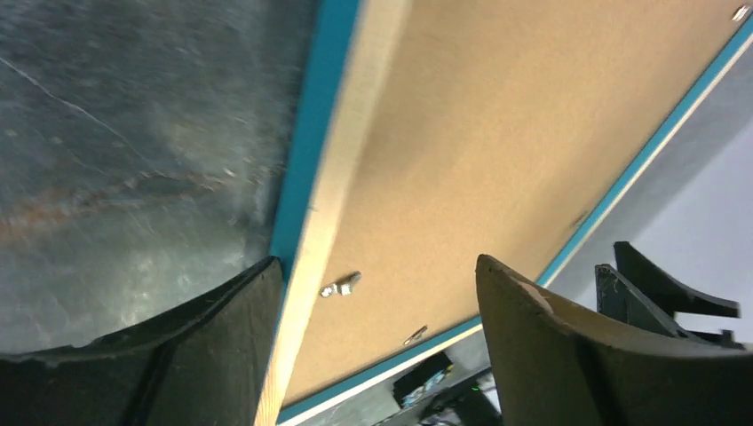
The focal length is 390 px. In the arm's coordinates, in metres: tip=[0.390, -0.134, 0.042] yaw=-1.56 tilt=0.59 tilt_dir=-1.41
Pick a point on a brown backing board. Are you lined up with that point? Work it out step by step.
Brown backing board: pixel (535, 88)
Where the gripper would land: (339, 215)
Gap right in the picture ~ 0.115 m
Gap up in the picture ~ 0.026 m
Picture right, in the arm's axes = (cos(yaw), sin(yaw)) = (cos(-1.56), sin(-1.56)) = (0.011, -1.000)
Picture up, in the arm's axes = (-sin(yaw), cos(yaw)) = (1.000, 0.011)
Move = gap right * picture right + gap up * picture up = 0.115 * (0.011, -1.000) + 0.026 * (1.000, 0.011) = (0.027, -0.115) m
Target = tip + move = (0.390, -0.134) + (0.027, -0.115) = (0.417, -0.249) m
Distance to move = sqrt(0.027**2 + (-0.115)**2) = 0.118 m
Lined up (within 0.02 m)? 0.118 >= 0.02, so no
